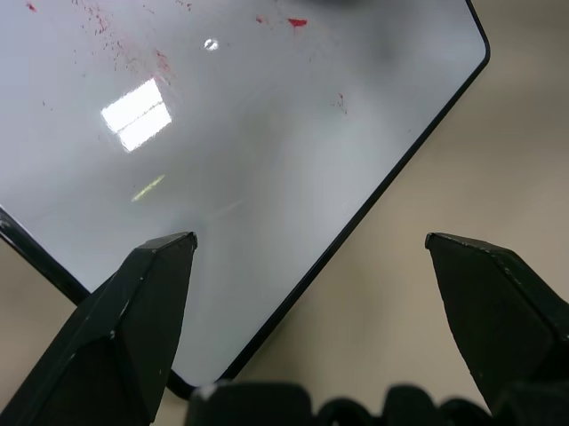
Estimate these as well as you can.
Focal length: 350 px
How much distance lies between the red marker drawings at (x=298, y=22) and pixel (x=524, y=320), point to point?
14.5 centimetres
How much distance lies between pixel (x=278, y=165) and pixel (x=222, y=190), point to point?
2.7 centimetres
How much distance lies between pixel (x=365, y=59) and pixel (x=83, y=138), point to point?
13.5 centimetres
